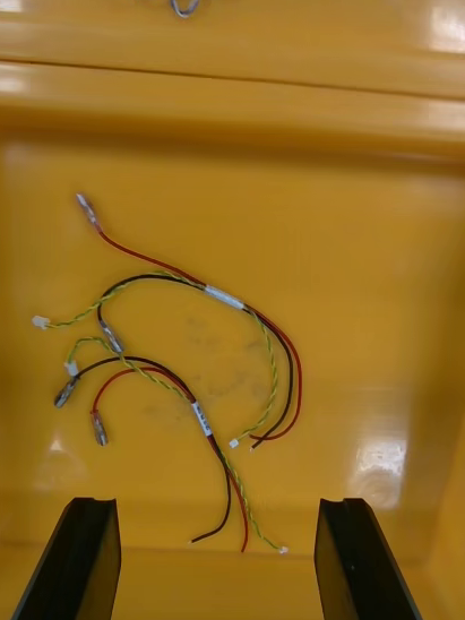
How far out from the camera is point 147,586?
0.933 ft

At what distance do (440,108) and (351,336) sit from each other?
0.133 m

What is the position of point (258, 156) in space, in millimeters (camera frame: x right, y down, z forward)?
(13, -79, 227)

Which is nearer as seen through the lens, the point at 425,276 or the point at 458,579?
the point at 425,276

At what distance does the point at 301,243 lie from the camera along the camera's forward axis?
9.55 inches

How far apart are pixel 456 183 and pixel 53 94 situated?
20.1 centimetres

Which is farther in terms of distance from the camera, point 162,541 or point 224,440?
point 162,541

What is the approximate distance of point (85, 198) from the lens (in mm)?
228

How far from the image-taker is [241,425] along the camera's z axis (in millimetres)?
277

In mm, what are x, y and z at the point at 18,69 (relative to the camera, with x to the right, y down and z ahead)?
(-77, -86, 154)

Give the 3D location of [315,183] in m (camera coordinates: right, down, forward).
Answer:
(0.043, -0.066, 0.233)

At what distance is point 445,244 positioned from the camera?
0.247 metres

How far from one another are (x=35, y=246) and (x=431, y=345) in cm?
23.2

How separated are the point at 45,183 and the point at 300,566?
0.954 ft

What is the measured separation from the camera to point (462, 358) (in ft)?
0.886

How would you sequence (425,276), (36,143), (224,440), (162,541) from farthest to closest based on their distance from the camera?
(162,541), (224,440), (425,276), (36,143)

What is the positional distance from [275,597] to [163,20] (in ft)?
1.098

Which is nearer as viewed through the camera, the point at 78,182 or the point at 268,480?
the point at 78,182

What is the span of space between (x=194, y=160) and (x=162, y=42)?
74 mm

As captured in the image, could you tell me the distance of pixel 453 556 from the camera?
292mm

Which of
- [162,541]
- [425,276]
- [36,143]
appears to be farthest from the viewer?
[162,541]

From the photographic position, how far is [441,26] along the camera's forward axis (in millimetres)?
212

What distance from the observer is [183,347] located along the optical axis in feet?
0.848
